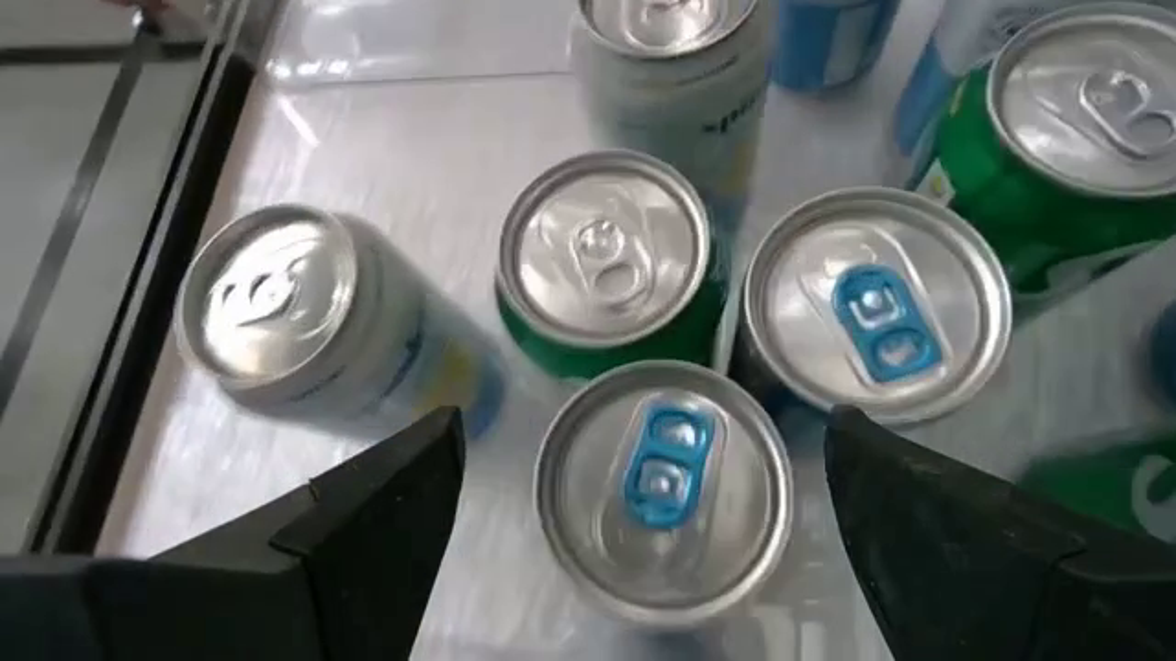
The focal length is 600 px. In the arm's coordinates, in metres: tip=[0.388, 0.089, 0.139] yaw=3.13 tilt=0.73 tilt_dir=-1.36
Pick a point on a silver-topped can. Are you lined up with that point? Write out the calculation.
Silver-topped can: at (664, 476)
Spot straight below the gripper: (655, 452)
Error right in the picture ≈ 0.002 m
Error up in the picture ≈ -0.004 m
Picture right, in the arm's axes = (cos(yaw), sin(yaw)) = (cos(3.13), sin(3.13)) = (-1.000, 0.012)
Picture up, in the arm's axes = (-sin(yaw), cos(yaw)) = (-0.012, -1.000)
Move = error right × picture right + error up × picture up = 0.002 × (-1.000, 0.012) + (-0.004) × (-0.012, -1.000) = (-0.002, 0.004) m
Target = tip + move = (0.388, 0.089) + (-0.002, 0.004) = (0.386, 0.093) m
Distance to move = √((-0.002)² + 0.004²) = 0.004 m
Lined up (within 0.02 m)? 0.004 < 0.02, so yes
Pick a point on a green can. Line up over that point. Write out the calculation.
Green can: at (610, 281)
Spot straight below the gripper: (655, 452)
Error right in the picture ≈ -0.011 m
Error up in the picture ≈ 0.045 m
Picture right, in the arm's axes = (cos(yaw), sin(yaw)) = (cos(3.13), sin(3.13)) = (-1.000, 0.012)
Picture up, in the arm's axes = (-sin(yaw), cos(yaw)) = (-0.012, -1.000)
Move = error right × picture right + error up × picture up = -0.011 × (-1.000, 0.012) + 0.045 × (-0.012, -1.000) = (0.010, -0.045) m
Target = tip + move = (0.388, 0.089) + (0.010, -0.045) = (0.398, 0.044) m
Distance to move = √(0.010² + (-0.045)²) = 0.046 m
Lined up before moving (within 0.02 m)? 0.046 ≥ 0.02, so no
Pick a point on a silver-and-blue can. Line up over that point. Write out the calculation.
Silver-and-blue can: at (835, 30)
Spot straight below the gripper: (655, 452)
Error right in the picture ≈ 0.076 m
Error up in the picture ≈ 0.189 m
Picture right, in the arm's axes = (cos(yaw), sin(yaw)) = (cos(3.13), sin(3.13)) = (-1.000, 0.012)
Picture up, in the arm's axes = (-sin(yaw), cos(yaw)) = (-0.012, -1.000)
Move = error right × picture right + error up × picture up = 0.076 × (-1.000, 0.012) + 0.189 × (-0.012, -1.000) = (-0.078, -0.188) m
Target = tip + move = (0.388, 0.089) + (-0.078, -0.188) = (0.310, -0.099) m
Distance to move = √((-0.078)² + (-0.188)²) = 0.204 m
Lined up before moving (within 0.02 m)? 0.204 ≥ 0.02, so no
